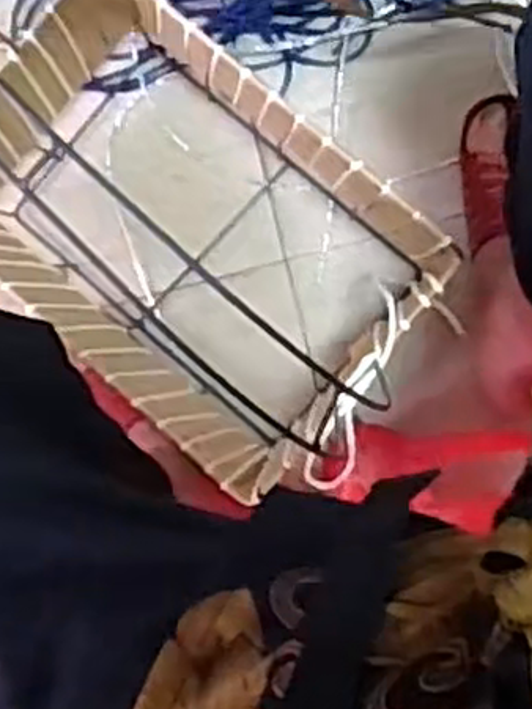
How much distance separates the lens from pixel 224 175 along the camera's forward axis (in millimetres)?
897

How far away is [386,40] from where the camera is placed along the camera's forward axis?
86.7 cm

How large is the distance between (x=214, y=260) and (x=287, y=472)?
0.23 metres

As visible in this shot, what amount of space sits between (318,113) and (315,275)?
0.434 ft

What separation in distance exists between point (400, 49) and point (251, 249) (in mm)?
202

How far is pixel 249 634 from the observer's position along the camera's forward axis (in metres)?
0.46

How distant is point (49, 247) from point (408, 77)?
0.32m

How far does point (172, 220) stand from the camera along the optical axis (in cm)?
91.3

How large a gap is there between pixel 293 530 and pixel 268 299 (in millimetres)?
427

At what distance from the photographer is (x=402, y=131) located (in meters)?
0.87

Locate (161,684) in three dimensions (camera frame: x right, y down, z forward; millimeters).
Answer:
(-42, 133, 450)

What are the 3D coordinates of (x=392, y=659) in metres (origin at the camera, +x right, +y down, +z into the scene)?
(0.041, 0.098, 0.354)

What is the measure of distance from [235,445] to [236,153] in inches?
10.41

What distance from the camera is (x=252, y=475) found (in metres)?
0.75

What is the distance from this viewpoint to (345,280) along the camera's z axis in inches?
34.79

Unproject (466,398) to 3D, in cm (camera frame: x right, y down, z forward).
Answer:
(15.3, 3.3, 83.1)

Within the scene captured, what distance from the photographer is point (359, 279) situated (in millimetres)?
880

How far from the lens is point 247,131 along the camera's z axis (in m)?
0.89
